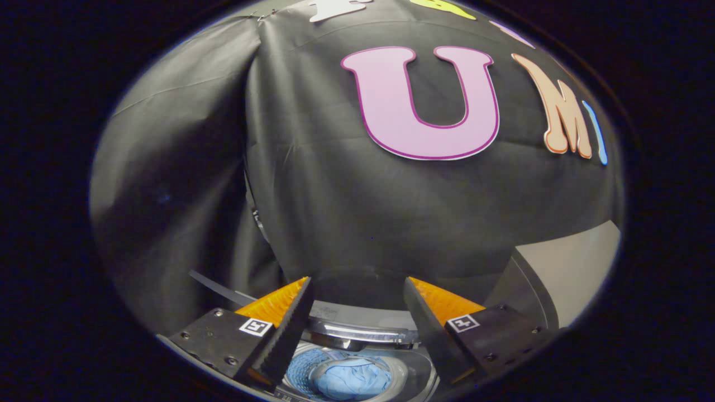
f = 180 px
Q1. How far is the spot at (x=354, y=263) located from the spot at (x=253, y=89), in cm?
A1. ~44.6 cm

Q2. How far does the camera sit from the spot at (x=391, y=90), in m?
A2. ~0.205 m

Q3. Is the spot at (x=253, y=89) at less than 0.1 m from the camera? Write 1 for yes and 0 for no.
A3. 0

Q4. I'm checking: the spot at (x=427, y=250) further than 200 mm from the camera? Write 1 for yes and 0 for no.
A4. 1

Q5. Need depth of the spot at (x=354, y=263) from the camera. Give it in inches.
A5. ~13.3 in

